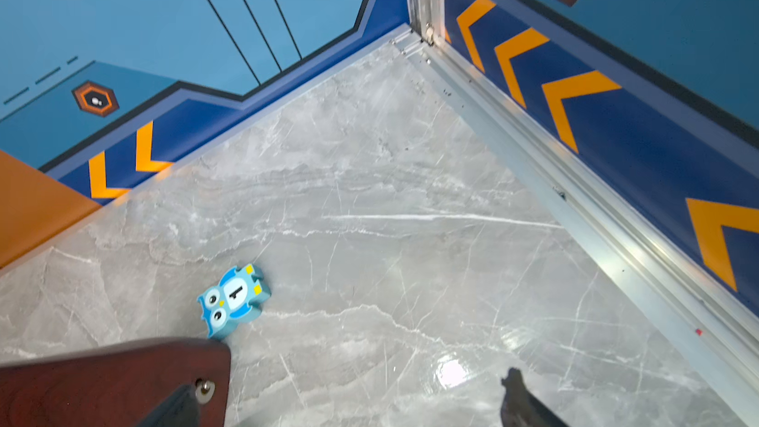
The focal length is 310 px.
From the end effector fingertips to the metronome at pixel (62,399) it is 184 mm.
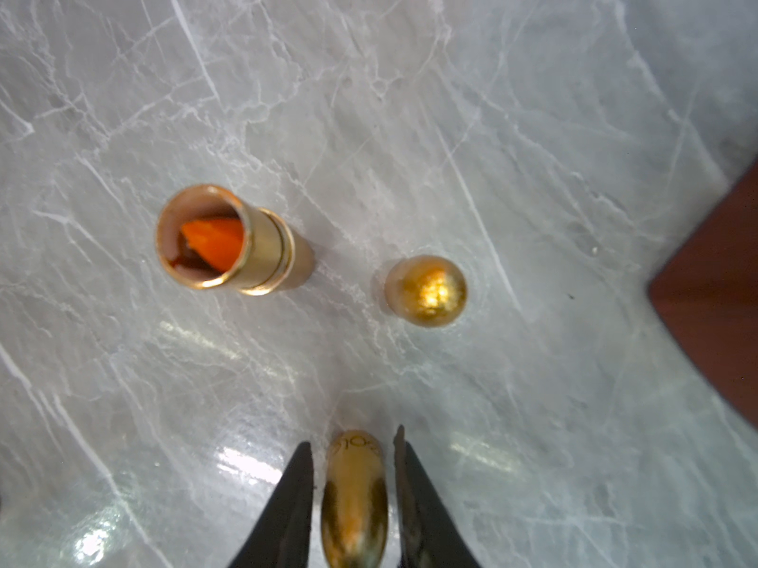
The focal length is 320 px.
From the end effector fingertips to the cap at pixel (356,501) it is 17 mm.
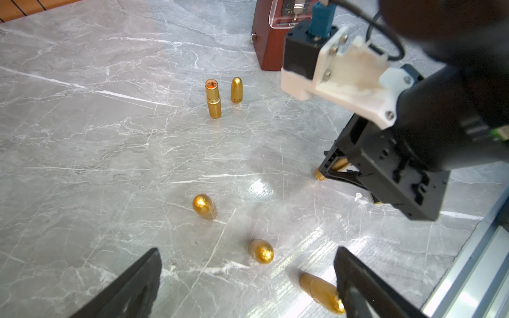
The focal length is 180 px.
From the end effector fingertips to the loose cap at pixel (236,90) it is 224 mm.
